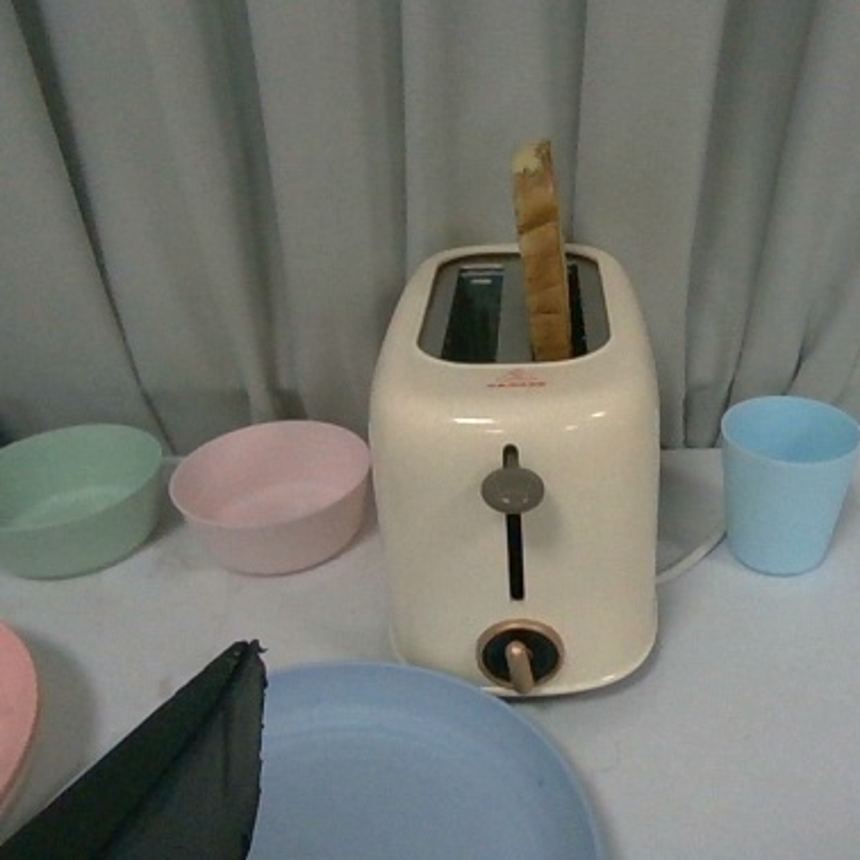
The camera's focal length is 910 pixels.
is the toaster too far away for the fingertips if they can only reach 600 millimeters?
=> no
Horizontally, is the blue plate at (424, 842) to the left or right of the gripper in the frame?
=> left
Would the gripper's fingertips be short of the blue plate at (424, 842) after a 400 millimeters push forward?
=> no
